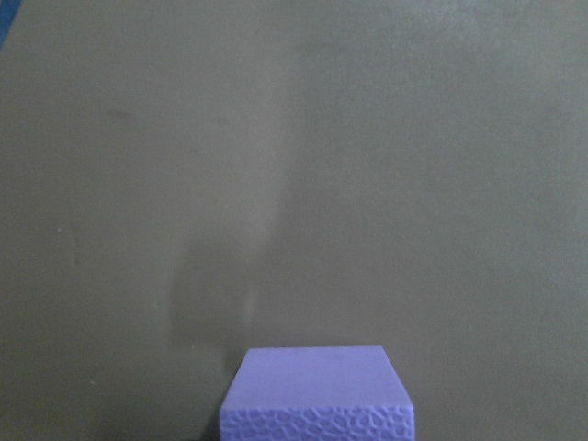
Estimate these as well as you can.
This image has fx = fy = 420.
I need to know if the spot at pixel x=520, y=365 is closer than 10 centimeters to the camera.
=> no
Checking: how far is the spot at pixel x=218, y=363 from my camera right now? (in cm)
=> 19.4 centimeters
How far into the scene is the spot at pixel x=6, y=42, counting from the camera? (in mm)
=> 198 millimeters
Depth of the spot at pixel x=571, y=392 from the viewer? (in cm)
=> 18.7 centimeters
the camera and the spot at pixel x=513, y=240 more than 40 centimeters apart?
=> no
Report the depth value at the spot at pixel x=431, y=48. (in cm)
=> 18.9 centimeters
